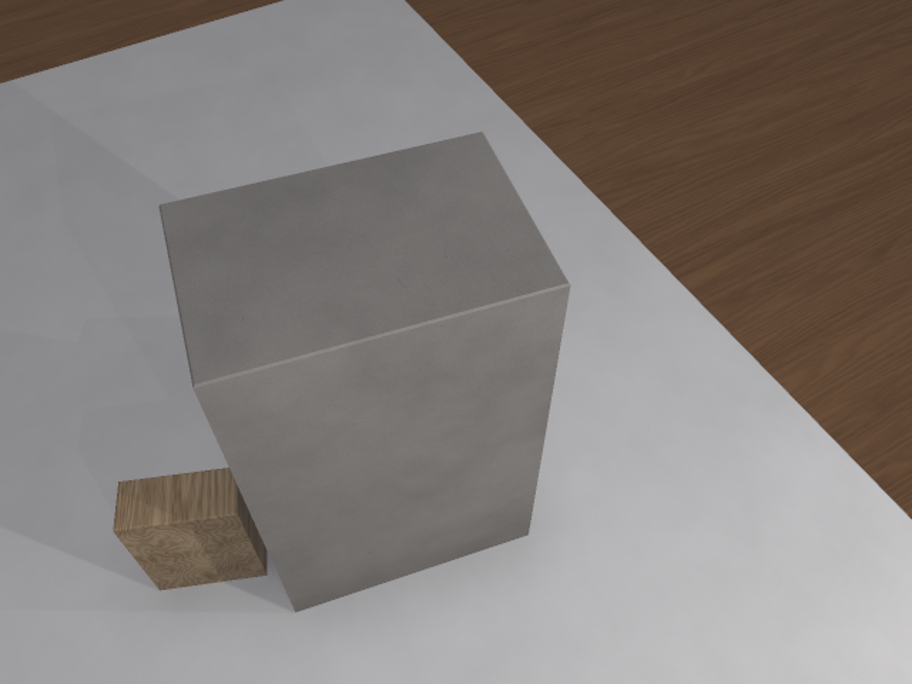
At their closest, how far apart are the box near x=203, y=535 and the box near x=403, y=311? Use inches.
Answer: 0.2 inches
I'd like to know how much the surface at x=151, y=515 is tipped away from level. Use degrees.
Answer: 0°
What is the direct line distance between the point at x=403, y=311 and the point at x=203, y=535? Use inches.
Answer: 7.2 inches
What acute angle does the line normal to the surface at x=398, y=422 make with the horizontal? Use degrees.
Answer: 0°
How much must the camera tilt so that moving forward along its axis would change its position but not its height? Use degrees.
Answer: 53°
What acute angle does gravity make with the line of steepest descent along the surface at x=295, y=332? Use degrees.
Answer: 90°
